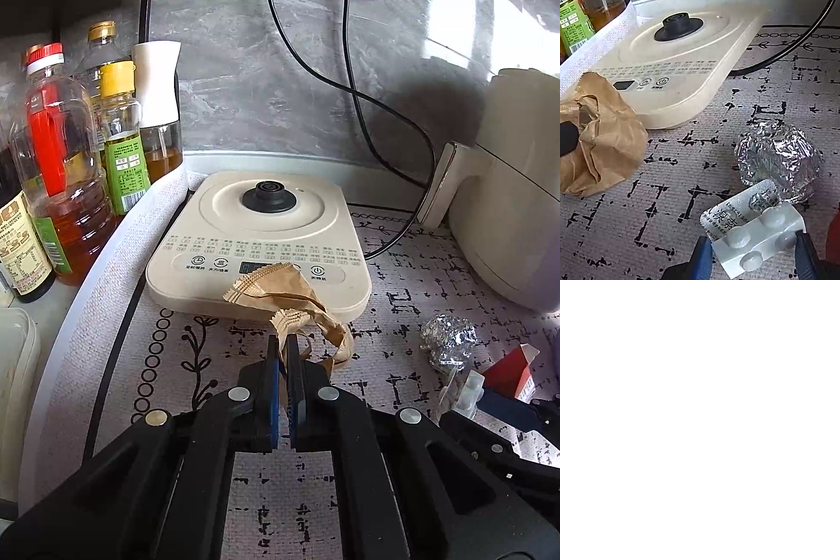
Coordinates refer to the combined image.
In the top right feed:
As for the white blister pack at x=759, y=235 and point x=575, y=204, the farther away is point x=575, y=204.
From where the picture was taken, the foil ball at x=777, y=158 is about 125 mm away.
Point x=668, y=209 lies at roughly 165 mm from the camera.
